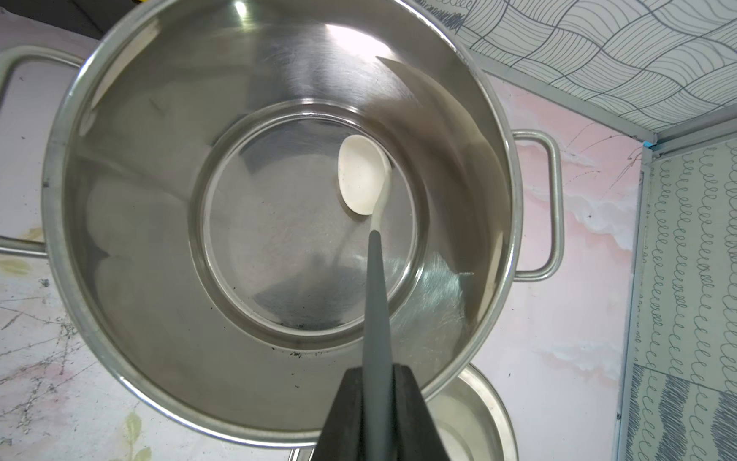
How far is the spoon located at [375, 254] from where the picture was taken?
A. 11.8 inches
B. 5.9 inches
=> B
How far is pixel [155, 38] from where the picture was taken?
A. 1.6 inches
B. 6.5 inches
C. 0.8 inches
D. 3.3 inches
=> B
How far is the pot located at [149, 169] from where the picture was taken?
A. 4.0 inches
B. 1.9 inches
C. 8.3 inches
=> C
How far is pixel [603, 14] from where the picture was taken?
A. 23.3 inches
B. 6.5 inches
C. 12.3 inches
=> C
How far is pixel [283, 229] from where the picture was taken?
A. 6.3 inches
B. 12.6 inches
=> B
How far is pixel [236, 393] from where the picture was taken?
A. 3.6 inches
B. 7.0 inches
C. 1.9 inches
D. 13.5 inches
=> B
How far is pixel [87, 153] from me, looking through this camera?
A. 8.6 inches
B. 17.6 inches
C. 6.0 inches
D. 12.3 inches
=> C
